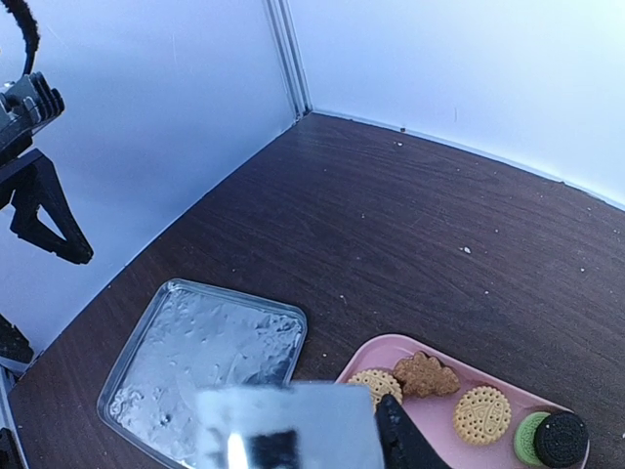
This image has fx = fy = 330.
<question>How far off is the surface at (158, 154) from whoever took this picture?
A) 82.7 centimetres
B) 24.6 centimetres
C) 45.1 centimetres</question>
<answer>C)</answer>
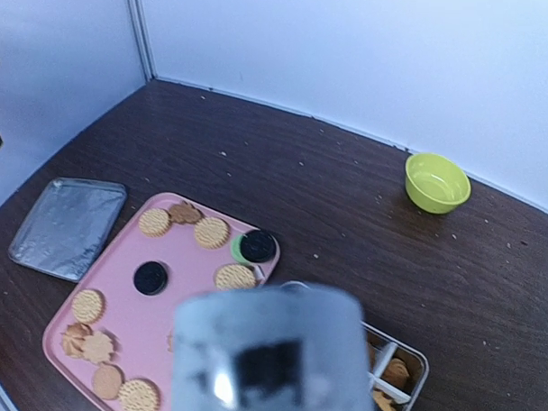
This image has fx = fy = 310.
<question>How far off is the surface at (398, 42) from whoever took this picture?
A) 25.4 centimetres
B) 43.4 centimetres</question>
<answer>B)</answer>
